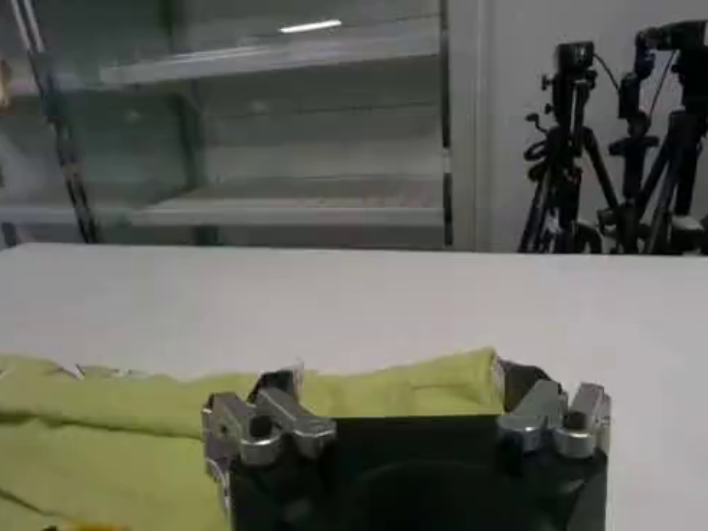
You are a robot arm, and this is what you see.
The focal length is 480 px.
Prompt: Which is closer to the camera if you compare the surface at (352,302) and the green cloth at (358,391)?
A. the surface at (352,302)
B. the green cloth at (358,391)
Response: B. the green cloth at (358,391)

